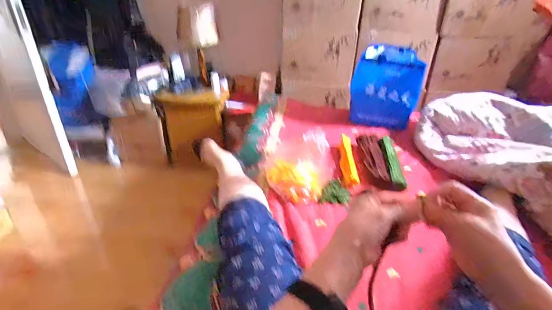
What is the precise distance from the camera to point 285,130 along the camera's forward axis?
1.266 metres

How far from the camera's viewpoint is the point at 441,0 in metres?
1.286

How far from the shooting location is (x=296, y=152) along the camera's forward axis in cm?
90.0

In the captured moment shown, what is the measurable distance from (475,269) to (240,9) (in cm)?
155.8

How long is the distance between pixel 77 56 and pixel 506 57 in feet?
7.079

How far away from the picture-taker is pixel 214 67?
1752 millimetres

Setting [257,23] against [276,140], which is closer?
[276,140]

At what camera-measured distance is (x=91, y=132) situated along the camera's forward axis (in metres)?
1.821

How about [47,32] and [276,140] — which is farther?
[47,32]

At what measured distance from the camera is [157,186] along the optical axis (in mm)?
1854

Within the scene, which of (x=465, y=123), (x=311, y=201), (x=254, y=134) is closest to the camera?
(x=311, y=201)

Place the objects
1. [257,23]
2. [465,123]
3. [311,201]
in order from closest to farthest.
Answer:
[311,201], [465,123], [257,23]

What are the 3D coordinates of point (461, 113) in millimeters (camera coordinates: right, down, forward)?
(626, -141, 1021)

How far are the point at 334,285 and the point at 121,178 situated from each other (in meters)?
1.849

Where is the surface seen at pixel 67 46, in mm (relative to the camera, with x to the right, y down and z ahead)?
(-1156, -604, 1676)

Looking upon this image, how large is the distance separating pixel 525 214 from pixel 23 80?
8.104 feet

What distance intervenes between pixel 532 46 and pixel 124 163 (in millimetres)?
2116

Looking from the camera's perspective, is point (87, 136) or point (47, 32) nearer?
point (47, 32)

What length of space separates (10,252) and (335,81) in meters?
1.777

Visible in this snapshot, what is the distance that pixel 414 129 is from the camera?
113.8cm

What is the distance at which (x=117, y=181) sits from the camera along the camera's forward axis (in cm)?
188.7

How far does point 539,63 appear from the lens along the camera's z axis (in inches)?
48.11

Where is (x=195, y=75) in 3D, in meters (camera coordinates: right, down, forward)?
(-0.470, -0.465, 1.772)
